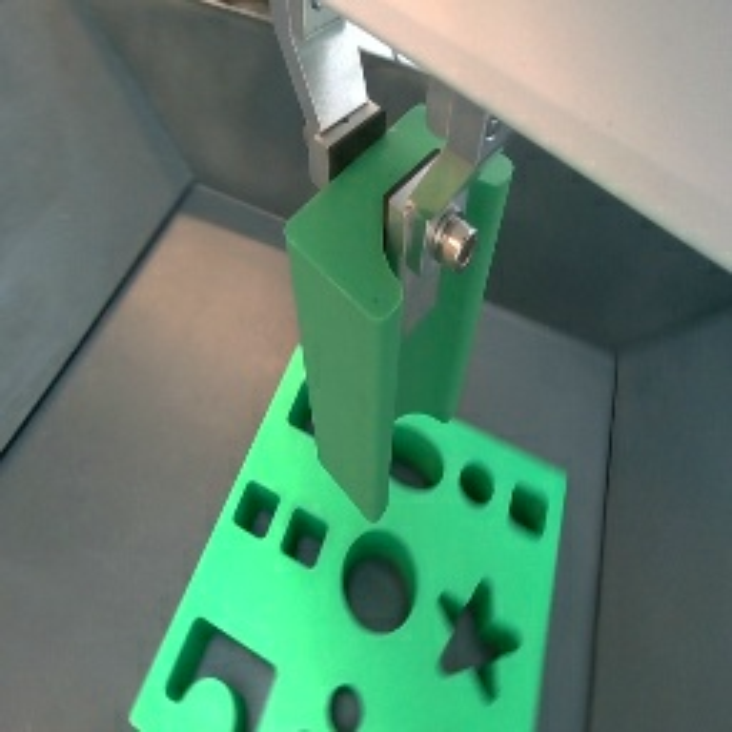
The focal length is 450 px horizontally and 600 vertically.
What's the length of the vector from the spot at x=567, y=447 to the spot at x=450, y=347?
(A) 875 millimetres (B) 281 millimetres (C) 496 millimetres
(B) 281 millimetres
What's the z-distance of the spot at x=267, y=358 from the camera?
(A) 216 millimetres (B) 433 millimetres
(B) 433 millimetres
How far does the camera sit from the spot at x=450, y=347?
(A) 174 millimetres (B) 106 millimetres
(A) 174 millimetres
